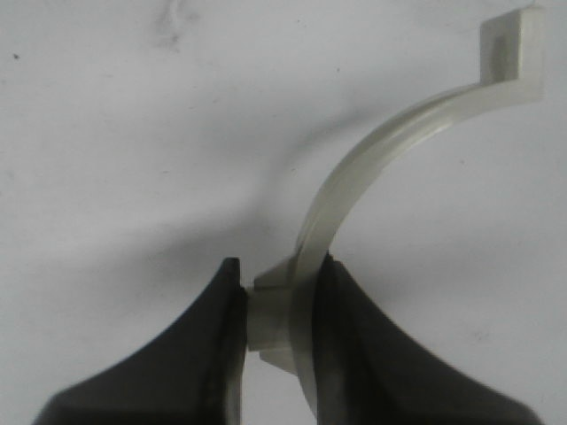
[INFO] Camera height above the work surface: 20.3 cm
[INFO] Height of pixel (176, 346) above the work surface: 12.6 cm
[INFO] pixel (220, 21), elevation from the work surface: 0.0 cm
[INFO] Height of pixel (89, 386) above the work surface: 13.8 cm
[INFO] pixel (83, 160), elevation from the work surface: 0.0 cm
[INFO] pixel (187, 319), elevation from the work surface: 11.4 cm
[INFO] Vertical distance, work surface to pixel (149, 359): 13.0 cm
